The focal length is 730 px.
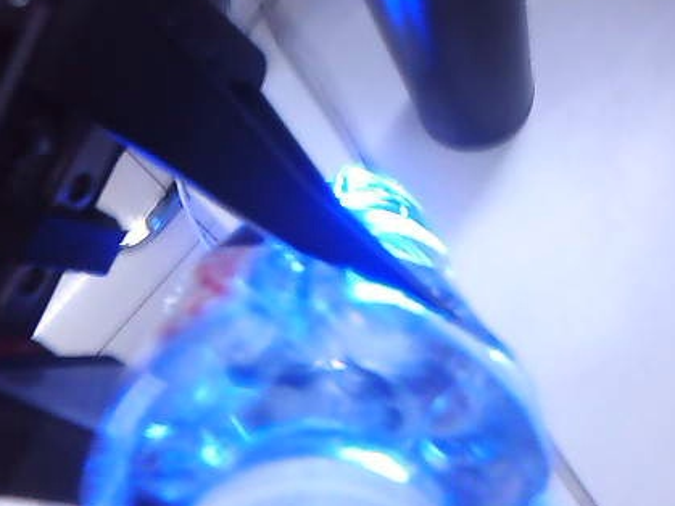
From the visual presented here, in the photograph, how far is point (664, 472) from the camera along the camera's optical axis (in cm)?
34.8

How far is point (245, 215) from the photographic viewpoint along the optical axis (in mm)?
124

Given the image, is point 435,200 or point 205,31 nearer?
point 205,31

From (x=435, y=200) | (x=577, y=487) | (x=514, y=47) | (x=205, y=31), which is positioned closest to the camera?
(x=205, y=31)

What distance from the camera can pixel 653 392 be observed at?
14.00 inches

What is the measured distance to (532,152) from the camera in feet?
1.304

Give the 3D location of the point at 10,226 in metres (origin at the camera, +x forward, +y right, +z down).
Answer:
(0.137, -0.060, -0.005)

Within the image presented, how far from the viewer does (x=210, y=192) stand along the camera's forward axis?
0.125 meters

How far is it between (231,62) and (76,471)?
0.085 meters

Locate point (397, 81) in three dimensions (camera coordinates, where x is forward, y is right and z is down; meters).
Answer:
(0.429, 0.035, -0.101)

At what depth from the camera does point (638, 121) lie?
1.256 feet

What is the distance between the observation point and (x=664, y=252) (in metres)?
0.367

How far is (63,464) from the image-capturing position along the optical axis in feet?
0.433

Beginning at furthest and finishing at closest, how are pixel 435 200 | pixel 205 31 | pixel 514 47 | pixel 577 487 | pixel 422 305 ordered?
1. pixel 435 200
2. pixel 577 487
3. pixel 514 47
4. pixel 205 31
5. pixel 422 305

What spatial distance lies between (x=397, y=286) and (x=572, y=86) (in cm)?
31.5

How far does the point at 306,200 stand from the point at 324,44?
0.346 meters

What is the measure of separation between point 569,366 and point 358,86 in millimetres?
200

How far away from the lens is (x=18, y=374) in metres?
0.144

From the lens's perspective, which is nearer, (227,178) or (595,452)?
(227,178)

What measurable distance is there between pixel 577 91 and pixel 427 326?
31.4 centimetres

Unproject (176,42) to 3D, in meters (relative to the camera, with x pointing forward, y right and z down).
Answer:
(0.120, -0.026, -0.034)

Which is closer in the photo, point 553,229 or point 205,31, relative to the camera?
point 205,31

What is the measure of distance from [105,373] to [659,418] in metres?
0.287
